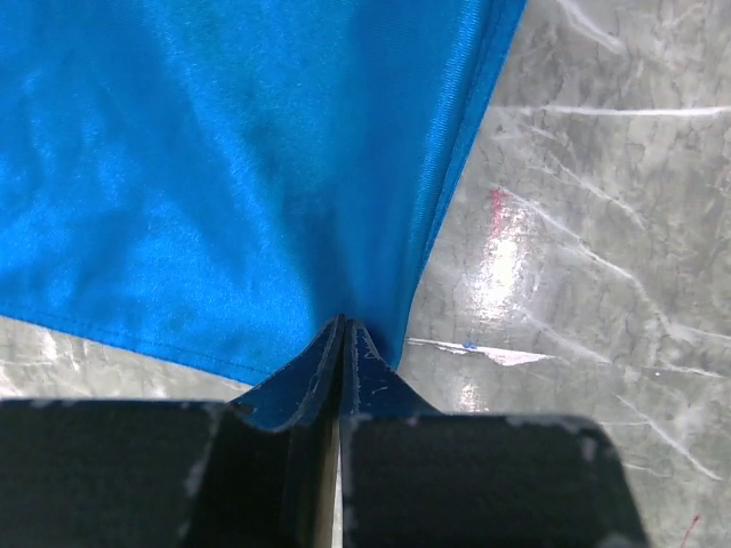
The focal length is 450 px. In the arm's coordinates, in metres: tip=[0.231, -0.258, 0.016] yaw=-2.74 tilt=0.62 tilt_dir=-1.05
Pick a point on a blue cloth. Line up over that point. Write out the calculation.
Blue cloth: pixel (230, 171)
Where the gripper would land: (348, 324)
Gap right in the image ≈ -0.037 m
Gap up in the image ≈ 0.051 m
Image right, in the arm's axes = (cos(yaw), sin(yaw)) = (cos(-2.74), sin(-2.74)) = (-0.920, -0.391)
Image up, in the arm's axes = (-sin(yaw), cos(yaw)) = (0.391, -0.920)
Move = gap right × image right + gap up × image up = -0.037 × (-0.920, -0.391) + 0.051 × (0.391, -0.920) = (0.054, -0.032) m
Goal = tip + move = (0.231, -0.258) + (0.054, -0.032) = (0.285, -0.290) m
Length of the move = √(0.054² + (-0.032)²) = 0.063 m
Lined up already (within 0.02 m)? 0.063 ≥ 0.02, so no
